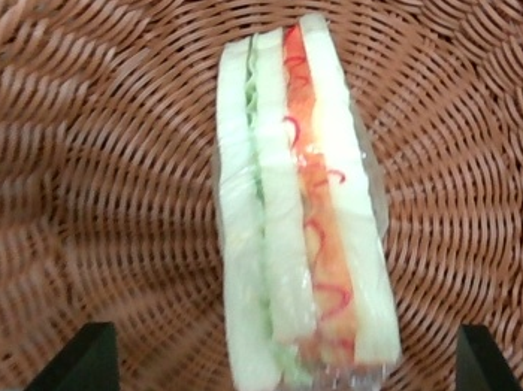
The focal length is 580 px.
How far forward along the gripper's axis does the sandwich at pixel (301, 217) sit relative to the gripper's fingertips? roughly 0.8 inches
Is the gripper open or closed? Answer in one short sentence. The gripper is open.
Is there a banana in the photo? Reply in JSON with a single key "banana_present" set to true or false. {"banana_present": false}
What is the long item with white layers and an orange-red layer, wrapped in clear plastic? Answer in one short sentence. It is a sandwich.
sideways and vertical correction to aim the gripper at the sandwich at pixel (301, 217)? right: 0.1 inches / up: 1.1 inches
